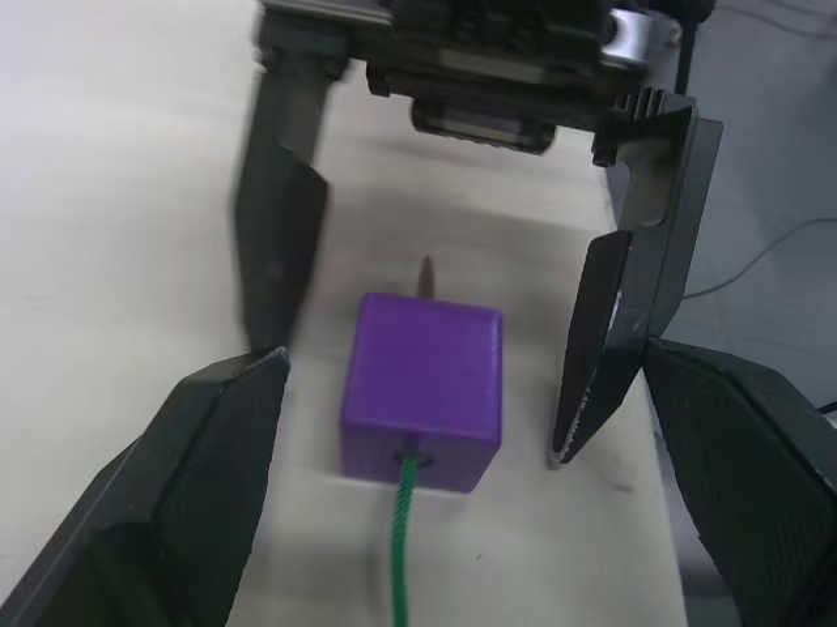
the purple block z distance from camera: 4in
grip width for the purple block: 1in
